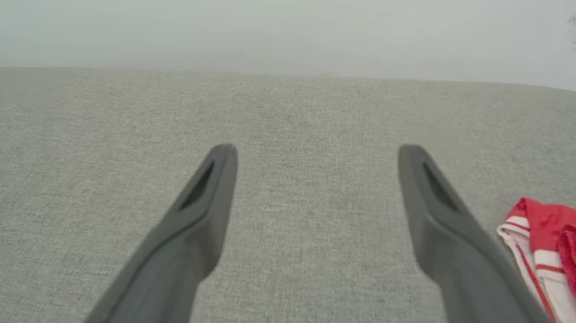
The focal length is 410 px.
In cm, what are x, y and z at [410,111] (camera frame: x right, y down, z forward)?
(11.4, -4.7, 36.7)

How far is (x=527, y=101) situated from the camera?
15.16 inches

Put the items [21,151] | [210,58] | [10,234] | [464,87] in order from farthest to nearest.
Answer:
1. [210,58]
2. [464,87]
3. [21,151]
4. [10,234]

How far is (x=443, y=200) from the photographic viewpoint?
0.282ft

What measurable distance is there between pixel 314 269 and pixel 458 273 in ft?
0.558

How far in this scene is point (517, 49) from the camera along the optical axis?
1.781ft

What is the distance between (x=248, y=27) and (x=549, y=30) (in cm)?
42.0

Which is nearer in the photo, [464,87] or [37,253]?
[37,253]

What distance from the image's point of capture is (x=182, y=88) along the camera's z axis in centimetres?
41.4

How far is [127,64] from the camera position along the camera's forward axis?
0.640m

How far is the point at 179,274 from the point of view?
0.074 meters

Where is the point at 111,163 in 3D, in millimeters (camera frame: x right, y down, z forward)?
(-133, 1, 312)

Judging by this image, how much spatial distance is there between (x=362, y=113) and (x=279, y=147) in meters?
0.092

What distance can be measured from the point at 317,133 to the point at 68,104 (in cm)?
24.0

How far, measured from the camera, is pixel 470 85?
411mm

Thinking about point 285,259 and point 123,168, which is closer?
point 285,259

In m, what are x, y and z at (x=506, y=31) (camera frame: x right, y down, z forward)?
(0.304, -0.180, 0.529)

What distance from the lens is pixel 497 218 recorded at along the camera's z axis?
26.3 cm

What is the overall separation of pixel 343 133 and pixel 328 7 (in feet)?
0.917

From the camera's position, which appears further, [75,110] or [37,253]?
[75,110]

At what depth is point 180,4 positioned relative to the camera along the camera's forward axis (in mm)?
568

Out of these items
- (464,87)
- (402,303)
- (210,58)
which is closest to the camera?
(402,303)

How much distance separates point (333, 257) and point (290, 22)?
410mm
